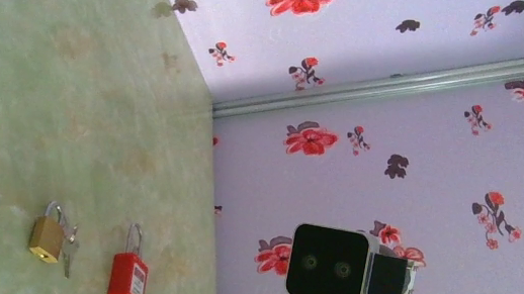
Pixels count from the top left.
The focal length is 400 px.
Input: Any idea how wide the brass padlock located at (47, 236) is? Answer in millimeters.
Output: 22 millimeters
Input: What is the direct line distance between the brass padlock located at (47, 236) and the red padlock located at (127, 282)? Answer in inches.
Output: 4.4 inches
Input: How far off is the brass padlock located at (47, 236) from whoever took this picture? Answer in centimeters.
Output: 27.1 centimeters
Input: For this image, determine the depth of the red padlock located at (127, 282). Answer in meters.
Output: 0.367 meters
